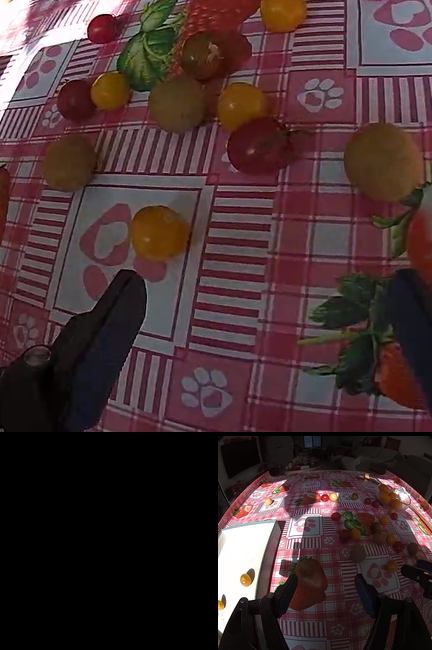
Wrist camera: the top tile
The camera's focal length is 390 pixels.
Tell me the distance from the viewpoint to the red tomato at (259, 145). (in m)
0.138 m.
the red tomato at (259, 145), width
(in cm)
About 2.4 cm across.
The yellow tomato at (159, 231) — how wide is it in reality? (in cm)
Probably around 2.3 cm.
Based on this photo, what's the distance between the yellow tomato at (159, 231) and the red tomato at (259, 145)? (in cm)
Looks like 4.7 cm.
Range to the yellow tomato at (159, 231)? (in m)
It's about 0.135 m away.
